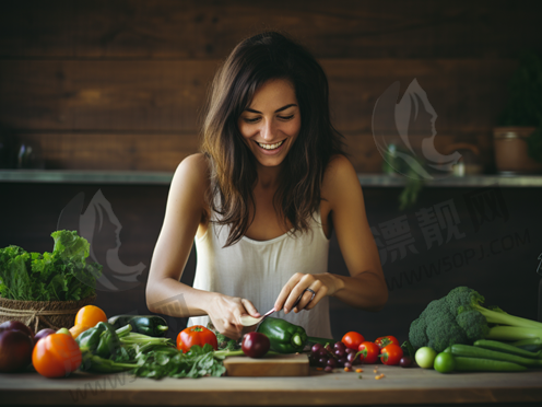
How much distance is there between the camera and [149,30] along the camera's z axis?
2602 mm

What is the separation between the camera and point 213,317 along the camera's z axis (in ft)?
4.16

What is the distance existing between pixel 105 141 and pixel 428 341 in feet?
6.69

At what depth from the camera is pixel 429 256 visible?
2.67 metres

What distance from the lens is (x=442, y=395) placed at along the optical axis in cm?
95

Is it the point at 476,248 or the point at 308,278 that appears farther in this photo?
the point at 476,248

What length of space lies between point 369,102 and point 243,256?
1.35 m

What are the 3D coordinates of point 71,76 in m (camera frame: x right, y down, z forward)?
(-1.03, -0.66, 2.63)

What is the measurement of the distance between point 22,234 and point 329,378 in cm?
219

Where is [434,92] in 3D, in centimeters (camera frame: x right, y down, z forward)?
(85, -58, 259)

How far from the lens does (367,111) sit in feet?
8.53

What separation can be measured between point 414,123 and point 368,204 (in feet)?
1.60

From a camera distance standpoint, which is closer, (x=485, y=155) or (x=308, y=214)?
(x=308, y=214)

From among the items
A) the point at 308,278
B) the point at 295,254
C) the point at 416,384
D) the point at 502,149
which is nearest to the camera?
the point at 416,384

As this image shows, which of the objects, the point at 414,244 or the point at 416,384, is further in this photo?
the point at 414,244

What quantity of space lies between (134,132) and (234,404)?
1954 millimetres

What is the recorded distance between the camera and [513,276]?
2.64 metres

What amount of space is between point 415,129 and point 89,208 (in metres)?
1.80

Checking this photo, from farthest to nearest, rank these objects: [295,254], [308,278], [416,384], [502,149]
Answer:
[502,149] > [295,254] > [308,278] > [416,384]

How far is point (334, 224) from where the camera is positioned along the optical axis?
1732mm

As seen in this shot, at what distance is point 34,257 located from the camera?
1.37m

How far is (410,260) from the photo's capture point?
2676mm

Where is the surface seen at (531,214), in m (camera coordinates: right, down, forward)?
(1.39, 0.06, 2.62)
